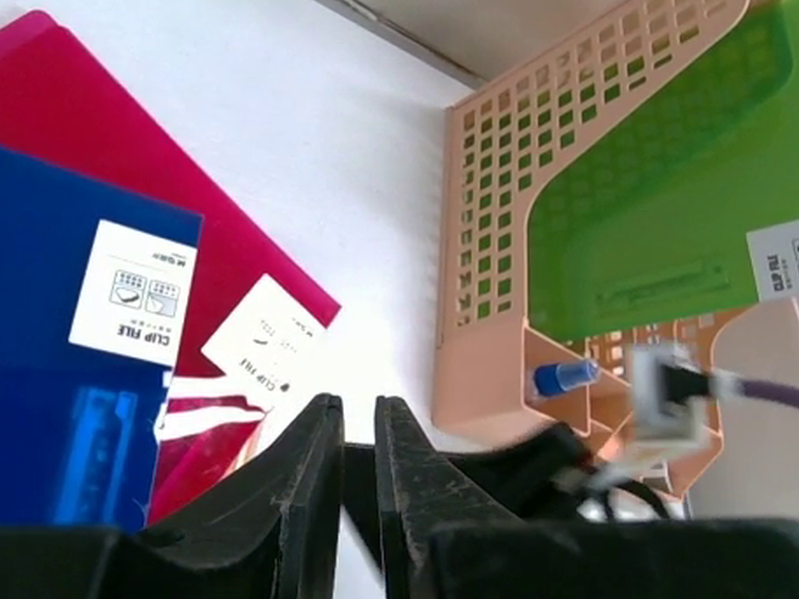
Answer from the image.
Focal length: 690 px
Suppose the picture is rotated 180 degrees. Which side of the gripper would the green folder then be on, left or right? left
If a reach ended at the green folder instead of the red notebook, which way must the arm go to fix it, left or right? left
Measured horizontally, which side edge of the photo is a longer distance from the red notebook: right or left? right
